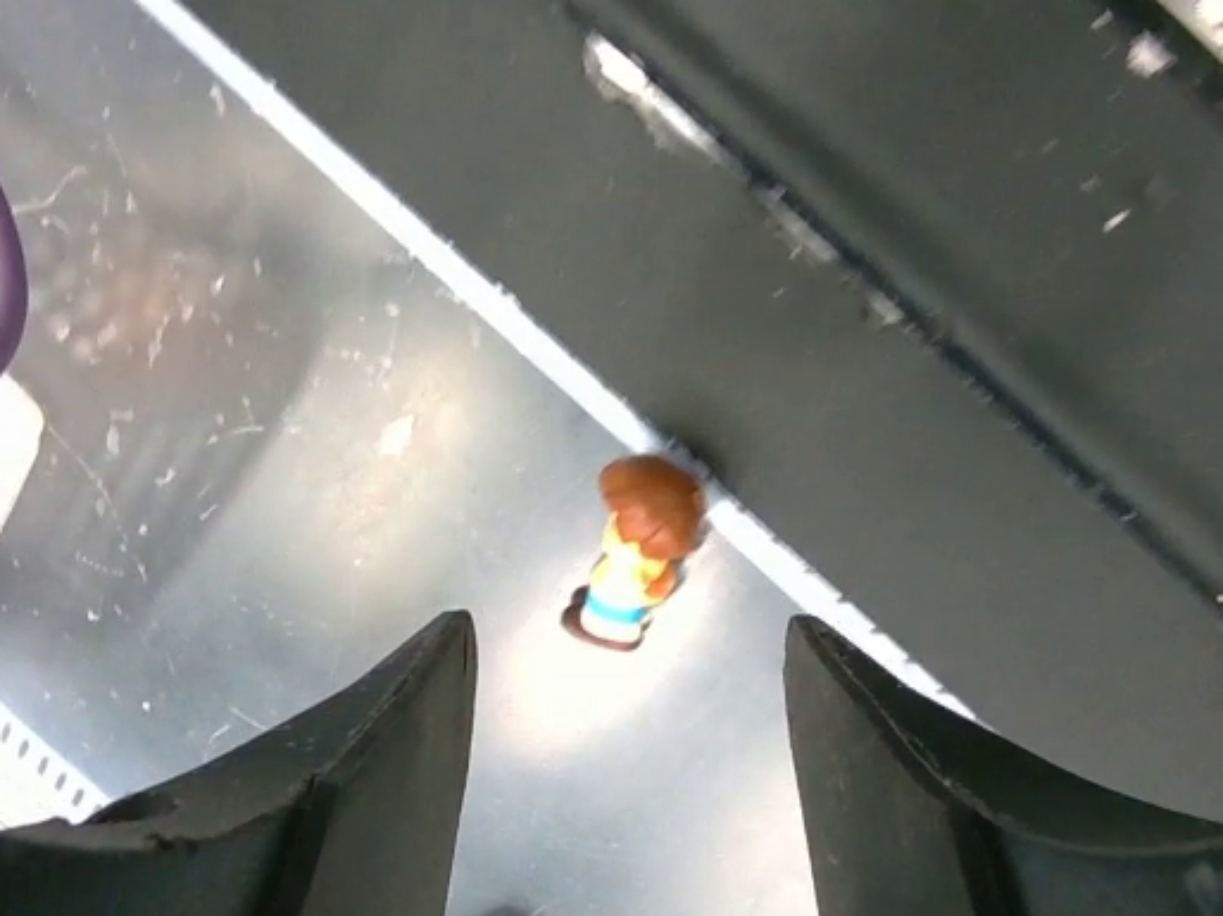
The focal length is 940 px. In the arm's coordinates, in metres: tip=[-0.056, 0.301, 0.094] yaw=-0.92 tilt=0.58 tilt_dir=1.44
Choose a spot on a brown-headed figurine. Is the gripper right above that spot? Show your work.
Brown-headed figurine: at (655, 500)
Going straight down, the gripper lands at: (775, 460)
Error right in the image ≈ -0.023 m
Error up in the image ≈ -0.007 m
Image right, in the arm's axes = (cos(yaw), sin(yaw)) = (cos(-0.92), sin(-0.92)) = (0.606, -0.796)
Image up, in the arm's axes = (-sin(yaw), cos(yaw)) = (0.796, 0.606)
Move = error right × image right + error up × image up = -0.023 × (0.606, -0.796) + (-0.007) × (0.796, 0.606) = (-0.020, 0.014) m
Target = tip + move = (-0.056, 0.301) + (-0.020, 0.014) = (-0.076, 0.315) m
Distance to move = √((-0.020)² + 0.014²) = 0.024 m
Lined up (within 0.02 m)? 0.024 ≥ 0.02, so no
